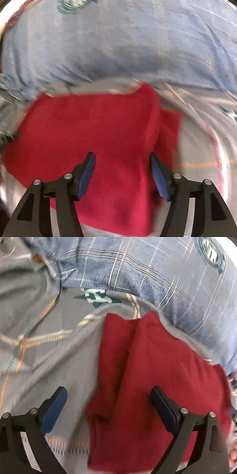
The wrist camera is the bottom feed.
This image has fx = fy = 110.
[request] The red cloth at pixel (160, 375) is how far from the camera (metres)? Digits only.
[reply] 0.132
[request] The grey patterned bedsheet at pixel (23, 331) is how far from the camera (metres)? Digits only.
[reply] 0.118
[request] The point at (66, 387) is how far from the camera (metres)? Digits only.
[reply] 0.108
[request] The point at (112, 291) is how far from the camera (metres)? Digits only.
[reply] 0.215
